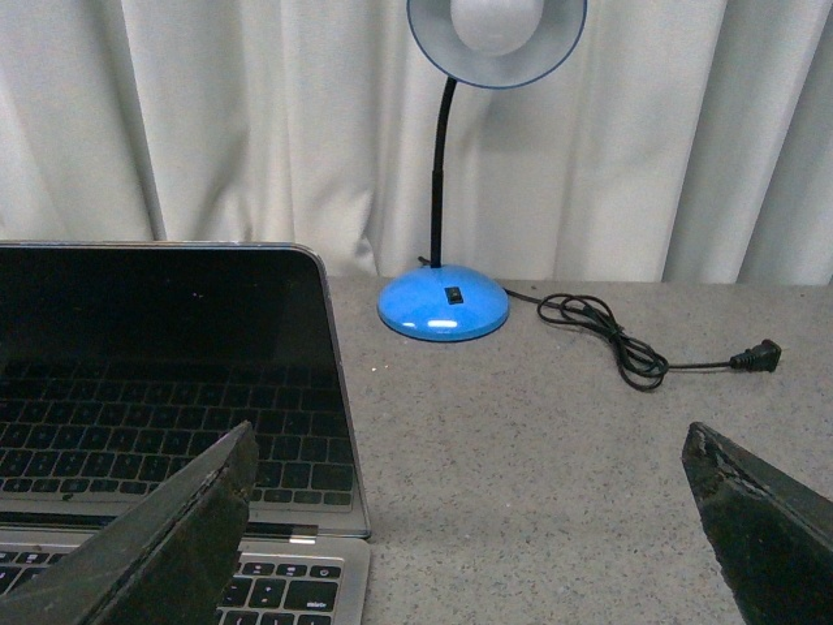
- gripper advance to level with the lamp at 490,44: 31.9 cm
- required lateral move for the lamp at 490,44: right
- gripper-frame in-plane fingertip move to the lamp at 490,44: right 4.0 cm, up 5.6 cm
